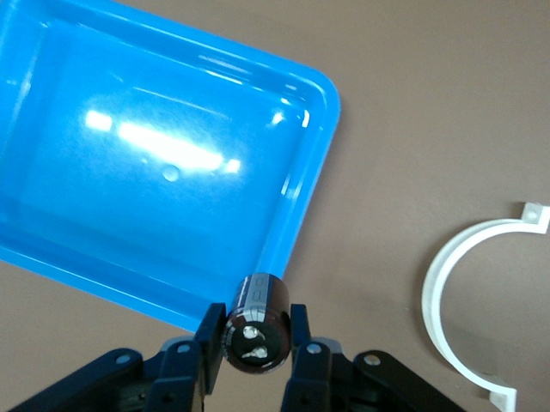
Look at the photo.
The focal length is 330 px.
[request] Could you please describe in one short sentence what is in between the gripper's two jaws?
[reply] A dark, stubby cylinder with a light stripe is between the gripper's jaws.
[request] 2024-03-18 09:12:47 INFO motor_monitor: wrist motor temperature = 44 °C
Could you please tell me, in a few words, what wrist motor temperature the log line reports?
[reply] 44 °C
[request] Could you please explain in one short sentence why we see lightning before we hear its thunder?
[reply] Light travels through air much faster than sound does.
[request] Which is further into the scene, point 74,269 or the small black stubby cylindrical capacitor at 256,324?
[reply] Point 74,269.
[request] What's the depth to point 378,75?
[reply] 0.328 metres.
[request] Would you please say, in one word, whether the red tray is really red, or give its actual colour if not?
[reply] Blue
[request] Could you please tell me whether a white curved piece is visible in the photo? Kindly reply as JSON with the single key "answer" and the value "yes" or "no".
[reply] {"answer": "yes"}
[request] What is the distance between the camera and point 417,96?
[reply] 0.327 metres.
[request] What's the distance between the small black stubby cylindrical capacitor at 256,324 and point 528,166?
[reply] 0.330 metres.
